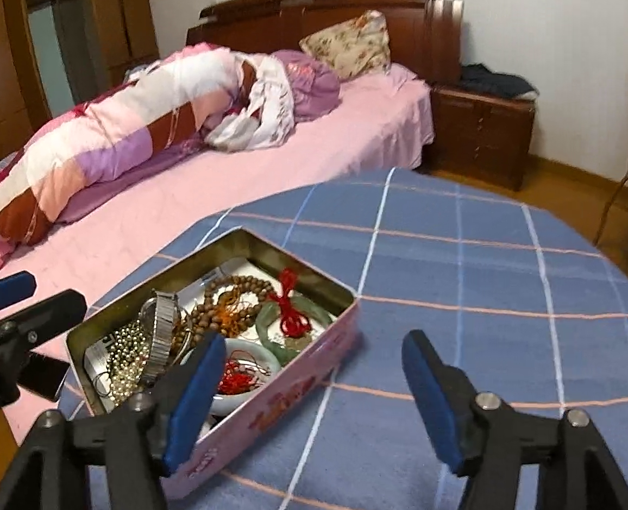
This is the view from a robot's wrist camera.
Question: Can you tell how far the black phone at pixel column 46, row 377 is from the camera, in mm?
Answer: 383 millimetres

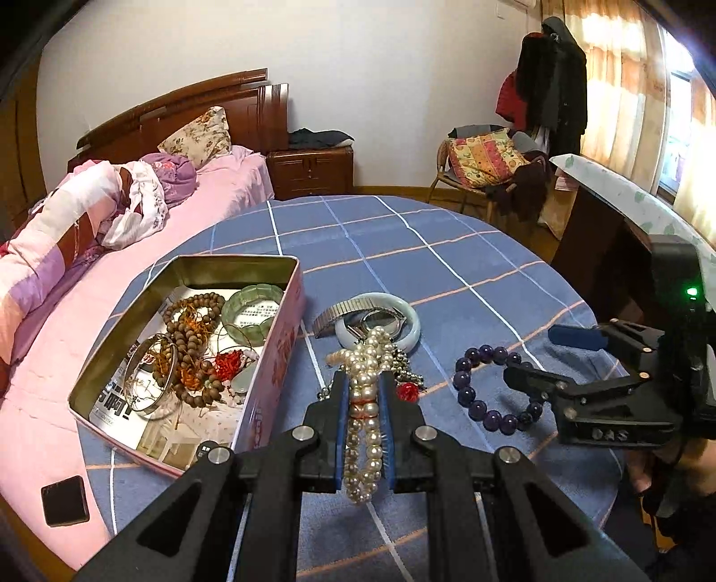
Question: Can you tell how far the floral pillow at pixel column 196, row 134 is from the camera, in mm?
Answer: 1189 millimetres

